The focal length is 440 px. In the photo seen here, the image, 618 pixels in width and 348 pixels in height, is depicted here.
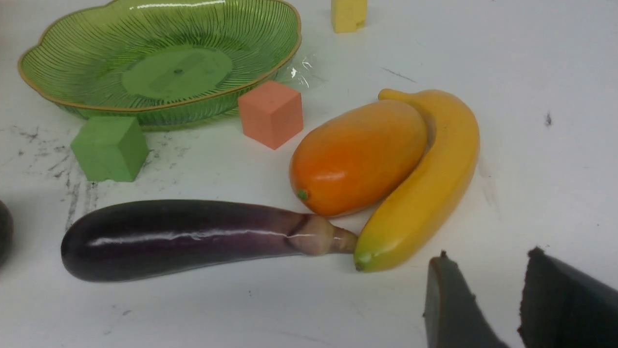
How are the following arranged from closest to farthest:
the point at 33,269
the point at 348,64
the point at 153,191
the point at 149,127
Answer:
the point at 33,269, the point at 153,191, the point at 149,127, the point at 348,64

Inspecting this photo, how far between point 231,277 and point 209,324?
0.100 feet

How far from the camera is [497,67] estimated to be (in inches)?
16.77

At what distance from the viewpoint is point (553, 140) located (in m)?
0.342

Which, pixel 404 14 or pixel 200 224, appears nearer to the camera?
pixel 200 224

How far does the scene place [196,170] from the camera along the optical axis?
1.099ft

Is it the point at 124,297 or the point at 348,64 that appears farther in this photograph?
the point at 348,64

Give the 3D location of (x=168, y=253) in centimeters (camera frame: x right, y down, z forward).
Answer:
(-7.7, 4.4, 24.3)

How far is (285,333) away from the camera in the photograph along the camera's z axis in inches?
9.20

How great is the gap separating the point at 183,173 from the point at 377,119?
0.491 feet

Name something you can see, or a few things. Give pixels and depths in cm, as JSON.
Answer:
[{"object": "plate", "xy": [192, 108], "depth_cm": 34.4}]

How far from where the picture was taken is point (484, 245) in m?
0.271

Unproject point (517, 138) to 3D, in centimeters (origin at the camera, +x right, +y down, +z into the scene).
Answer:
(16.4, -2.8, 34.6)

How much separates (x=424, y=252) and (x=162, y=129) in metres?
0.237

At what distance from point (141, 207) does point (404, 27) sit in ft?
1.213

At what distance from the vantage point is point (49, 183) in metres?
0.332

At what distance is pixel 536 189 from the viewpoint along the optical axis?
0.305 meters

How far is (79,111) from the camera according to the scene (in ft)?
1.113
